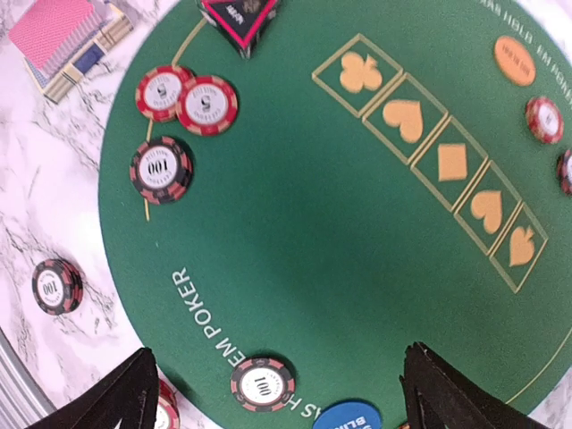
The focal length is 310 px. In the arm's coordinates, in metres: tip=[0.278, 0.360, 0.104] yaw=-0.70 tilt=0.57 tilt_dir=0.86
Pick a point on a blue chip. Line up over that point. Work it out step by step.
Blue chip: pixel (348, 416)
Spot straight below the gripper: (279, 313)
Gap right in the image ≈ 0.045 m
Gap up in the image ≈ -0.076 m
Image right, in the arm's axes = (cos(yaw), sin(yaw)) = (cos(-0.70), sin(-0.70)) = (0.765, -0.644)
Image up, in the arm's axes = (-sin(yaw), cos(yaw)) = (0.644, 0.765)
Move = gap right * image right + gap up * image up = 0.045 * (0.765, -0.644) + (-0.076) * (0.644, 0.765) = (-0.015, -0.087) m
Target = tip + move = (0.278, 0.360) + (-0.015, -0.087) = (0.263, 0.273) m
Distance to move = sqrt((-0.015)^2 + (-0.087)^2) = 0.088 m
Lined up already (within 0.02 m)? 0.088 >= 0.02, so no
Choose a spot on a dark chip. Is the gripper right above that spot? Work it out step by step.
Dark chip: pixel (261, 383)
Spot straight below the gripper: (279, 313)
Gap right in the image ≈ -0.012 m
Gap up in the image ≈ -0.045 m
Image right, in the arm's axes = (cos(yaw), sin(yaw)) = (cos(-0.70), sin(-0.70)) = (0.765, -0.644)
Image up, in the arm's axes = (-sin(yaw), cos(yaw)) = (0.644, 0.765)
Move = gap right * image right + gap up * image up = -0.012 * (0.765, -0.644) + (-0.045) * (0.644, 0.765) = (-0.038, -0.027) m
Target = tip + move = (0.278, 0.360) + (-0.038, -0.027) = (0.240, 0.333) m
Distance to move = sqrt((-0.038)^2 + (-0.027)^2) = 0.047 m
Lined up (within 0.02 m)? 0.047 >= 0.02, so no
